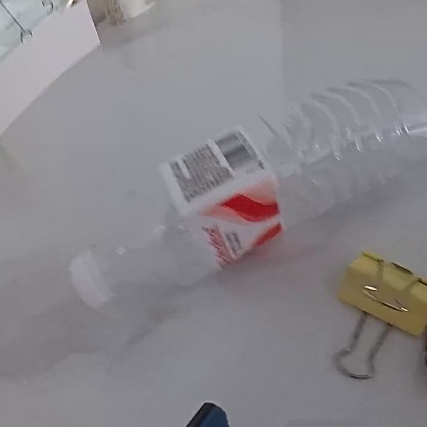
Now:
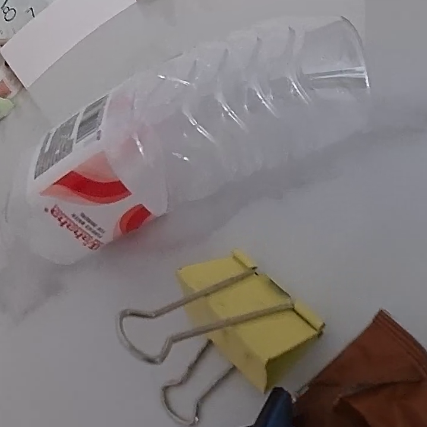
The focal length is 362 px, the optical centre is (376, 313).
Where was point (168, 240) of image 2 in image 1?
[294, 250]
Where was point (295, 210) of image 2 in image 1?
[389, 219]
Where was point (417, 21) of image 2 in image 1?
[404, 63]
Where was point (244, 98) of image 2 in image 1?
[367, 142]
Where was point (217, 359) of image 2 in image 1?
[374, 324]
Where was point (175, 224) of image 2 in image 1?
[290, 238]
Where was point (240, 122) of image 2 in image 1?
[359, 159]
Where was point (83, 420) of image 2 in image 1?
[253, 414]
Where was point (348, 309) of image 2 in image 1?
out of view
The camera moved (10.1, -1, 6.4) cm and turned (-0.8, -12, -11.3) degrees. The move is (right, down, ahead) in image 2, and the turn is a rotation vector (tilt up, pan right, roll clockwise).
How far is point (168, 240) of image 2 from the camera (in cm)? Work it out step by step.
Match in image 1: (294, 250)
Lens distortion: too large to triangulate
Estimated depth ≈ 14.7 cm
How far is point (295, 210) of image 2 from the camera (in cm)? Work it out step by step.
Match in image 1: (389, 219)
Lens distortion: too large to triangulate
Estimated depth ≈ 15.1 cm
